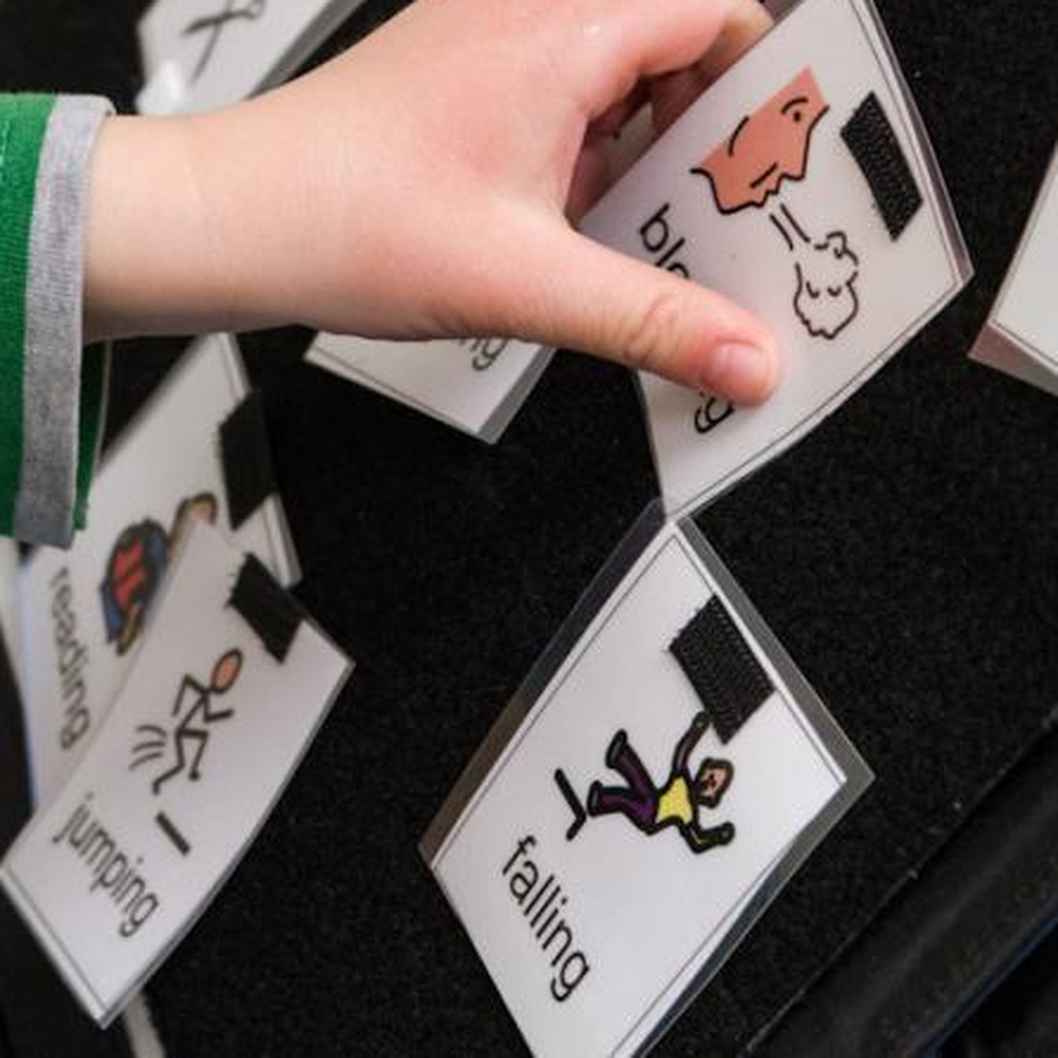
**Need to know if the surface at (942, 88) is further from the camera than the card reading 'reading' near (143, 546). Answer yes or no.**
no

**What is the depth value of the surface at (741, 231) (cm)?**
39.2

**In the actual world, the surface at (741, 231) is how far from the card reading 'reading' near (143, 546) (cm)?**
13.4

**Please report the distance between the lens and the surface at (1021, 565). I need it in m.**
0.360

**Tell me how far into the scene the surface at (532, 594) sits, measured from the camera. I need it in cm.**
41.3

